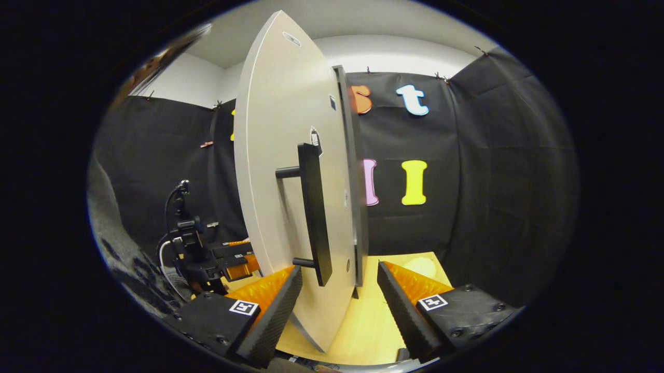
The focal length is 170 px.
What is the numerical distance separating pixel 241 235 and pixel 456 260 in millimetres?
1438

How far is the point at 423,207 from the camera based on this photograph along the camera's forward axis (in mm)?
816

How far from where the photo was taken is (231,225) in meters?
1.036

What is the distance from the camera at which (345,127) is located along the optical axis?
0.378 meters

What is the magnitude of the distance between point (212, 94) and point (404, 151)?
1.674m

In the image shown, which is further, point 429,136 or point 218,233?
point 218,233

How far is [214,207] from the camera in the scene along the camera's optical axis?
3.331 ft

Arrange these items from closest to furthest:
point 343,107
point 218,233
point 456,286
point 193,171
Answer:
point 343,107
point 456,286
point 193,171
point 218,233

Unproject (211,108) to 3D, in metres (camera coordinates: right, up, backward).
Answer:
(-1.039, 0.798, -0.966)

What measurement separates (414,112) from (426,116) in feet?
0.250

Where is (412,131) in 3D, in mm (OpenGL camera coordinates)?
(424, 360, -765)

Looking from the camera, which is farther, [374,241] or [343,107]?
[374,241]

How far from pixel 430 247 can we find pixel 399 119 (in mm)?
861

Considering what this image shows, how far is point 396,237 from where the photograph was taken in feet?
2.851

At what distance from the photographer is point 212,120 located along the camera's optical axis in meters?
0.970

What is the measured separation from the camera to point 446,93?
0.671m

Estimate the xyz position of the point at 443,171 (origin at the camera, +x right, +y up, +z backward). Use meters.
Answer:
(0.600, 0.120, -0.761)

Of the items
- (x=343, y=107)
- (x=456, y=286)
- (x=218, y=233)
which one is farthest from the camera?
(x=218, y=233)

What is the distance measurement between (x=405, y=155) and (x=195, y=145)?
4.597ft

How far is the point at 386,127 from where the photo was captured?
0.788 m

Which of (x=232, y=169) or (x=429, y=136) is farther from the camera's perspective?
(x=232, y=169)

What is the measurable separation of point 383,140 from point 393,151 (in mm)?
84

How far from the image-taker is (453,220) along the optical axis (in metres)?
0.775
